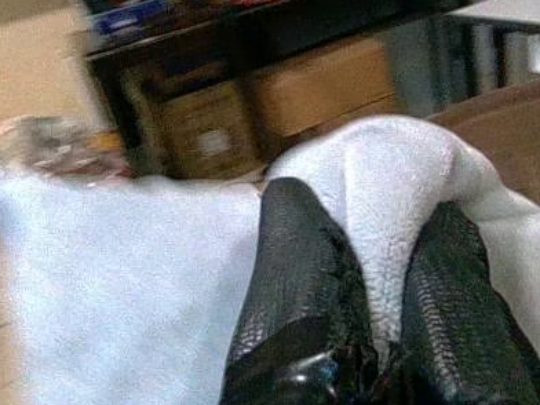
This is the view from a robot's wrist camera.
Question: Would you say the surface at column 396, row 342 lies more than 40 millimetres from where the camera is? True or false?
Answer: true

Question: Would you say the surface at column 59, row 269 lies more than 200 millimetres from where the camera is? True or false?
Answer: false

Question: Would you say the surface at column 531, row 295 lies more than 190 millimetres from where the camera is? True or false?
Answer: false

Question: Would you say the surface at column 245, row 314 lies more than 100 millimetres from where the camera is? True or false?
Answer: false

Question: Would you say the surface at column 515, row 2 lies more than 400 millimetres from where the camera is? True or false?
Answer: true

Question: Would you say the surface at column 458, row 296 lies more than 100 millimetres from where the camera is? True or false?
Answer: false

